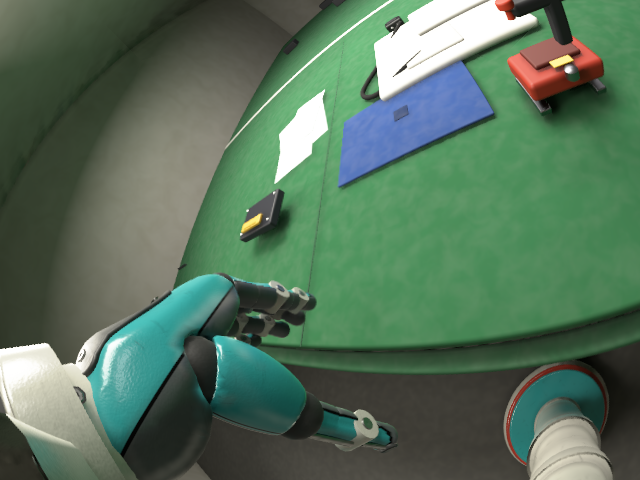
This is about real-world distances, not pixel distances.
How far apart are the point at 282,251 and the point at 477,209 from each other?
0.619 m

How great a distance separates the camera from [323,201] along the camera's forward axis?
81.6 centimetres

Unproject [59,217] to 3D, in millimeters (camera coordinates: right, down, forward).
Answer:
(-2852, -246, 1896)

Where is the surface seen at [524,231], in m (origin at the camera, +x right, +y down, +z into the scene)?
(0.335, -0.014, 0.345)

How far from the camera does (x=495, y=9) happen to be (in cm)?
48.7

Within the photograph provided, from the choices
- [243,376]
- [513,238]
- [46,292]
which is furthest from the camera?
[46,292]

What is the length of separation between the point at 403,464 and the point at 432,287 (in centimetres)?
102.2

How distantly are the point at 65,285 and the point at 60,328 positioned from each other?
1.503ft

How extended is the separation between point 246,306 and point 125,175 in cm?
352.2

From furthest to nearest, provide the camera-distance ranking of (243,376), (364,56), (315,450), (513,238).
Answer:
1. (315,450)
2. (364,56)
3. (513,238)
4. (243,376)

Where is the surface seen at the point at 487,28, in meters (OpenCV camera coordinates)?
(0.497, -0.628, 0.495)

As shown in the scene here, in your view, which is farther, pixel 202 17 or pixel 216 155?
pixel 202 17

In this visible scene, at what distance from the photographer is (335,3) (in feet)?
8.174

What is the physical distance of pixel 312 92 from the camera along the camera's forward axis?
4.548 ft

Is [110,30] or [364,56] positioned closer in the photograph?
[364,56]

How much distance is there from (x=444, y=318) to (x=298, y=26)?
8389 mm

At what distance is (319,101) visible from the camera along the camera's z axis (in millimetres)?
1198

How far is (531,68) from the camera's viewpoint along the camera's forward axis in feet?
1.036

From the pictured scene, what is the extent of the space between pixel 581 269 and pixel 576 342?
116 mm

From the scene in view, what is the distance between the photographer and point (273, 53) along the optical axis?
17.364 ft

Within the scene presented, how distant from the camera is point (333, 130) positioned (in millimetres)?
973

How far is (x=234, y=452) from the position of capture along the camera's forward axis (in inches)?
65.56

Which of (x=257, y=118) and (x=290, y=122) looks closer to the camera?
(x=290, y=122)
